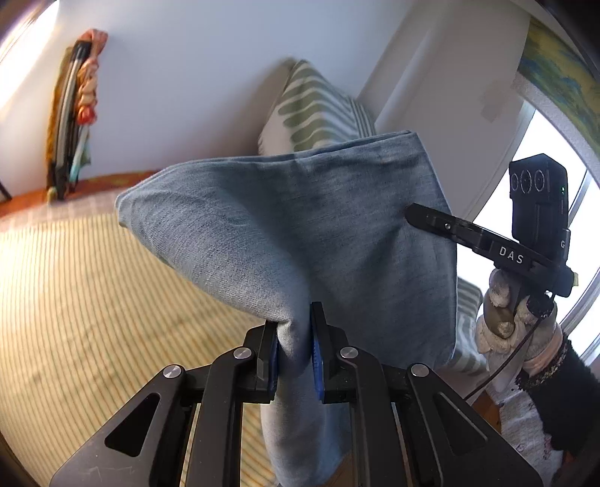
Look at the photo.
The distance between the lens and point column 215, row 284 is 95 mm.
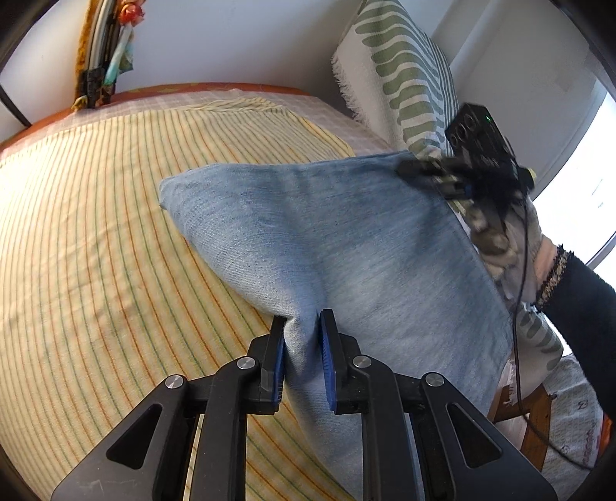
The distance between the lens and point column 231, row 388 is 62 mm.
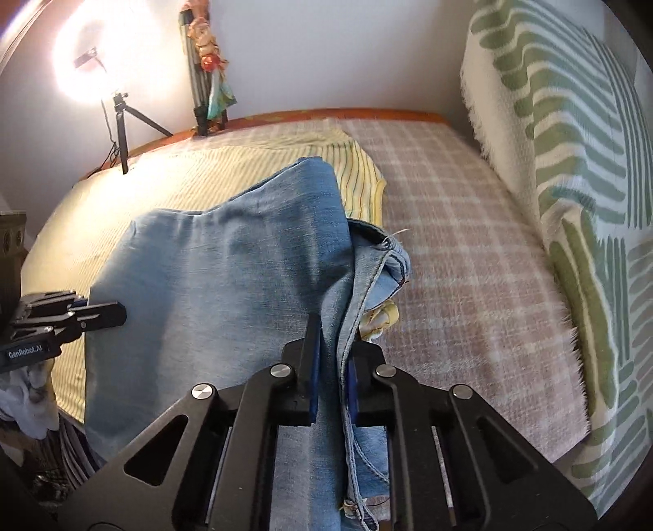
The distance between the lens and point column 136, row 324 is 147 mm.
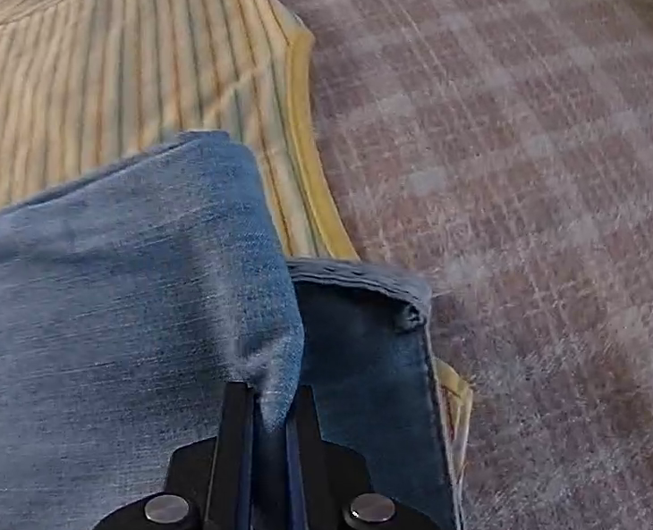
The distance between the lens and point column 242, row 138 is 221 mm.
